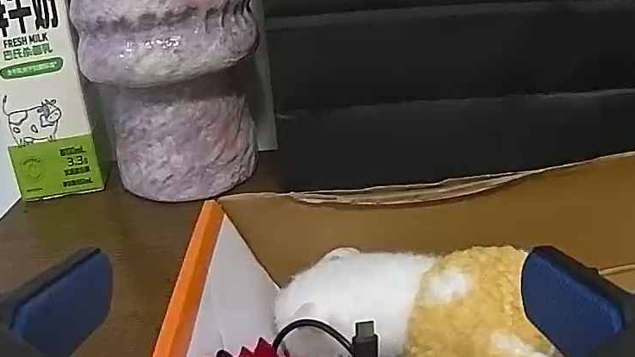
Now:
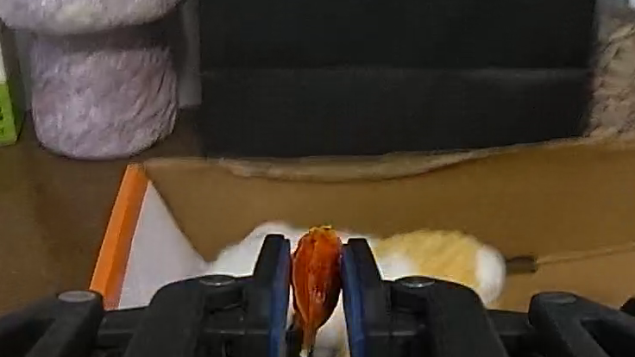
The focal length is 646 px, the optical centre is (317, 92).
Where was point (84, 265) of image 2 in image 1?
[166, 298]
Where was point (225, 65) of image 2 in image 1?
[297, 107]
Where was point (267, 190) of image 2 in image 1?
[336, 217]
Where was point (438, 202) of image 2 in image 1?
[499, 219]
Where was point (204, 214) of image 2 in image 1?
[278, 243]
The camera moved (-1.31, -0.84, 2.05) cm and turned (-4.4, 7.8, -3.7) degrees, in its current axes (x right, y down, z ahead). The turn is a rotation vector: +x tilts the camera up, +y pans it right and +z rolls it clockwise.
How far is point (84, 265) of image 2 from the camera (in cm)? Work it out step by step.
In image 1: (166, 298)
Lens distortion: too large to triangulate
Depth by eye ≈ 32.1 cm
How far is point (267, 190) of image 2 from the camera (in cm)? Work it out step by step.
In image 1: (336, 217)
Lens distortion: small
Without the rotation = (336, 217) rotated by (4.4, -7.8, 3.7) degrees = (242, 165)
Shift in x = 242 − 267 = -25 px
Pixels from centre = 242 − 317 = -75 px
Depth = (focal length × move right − pixels from centre × move ahead) / shift = (646 × (-1.31) − (-75) × 2.05) / (-25) = (-846.26 − (-153.75)) / (-25) = -692.51 / (-25) = 27.7 cm
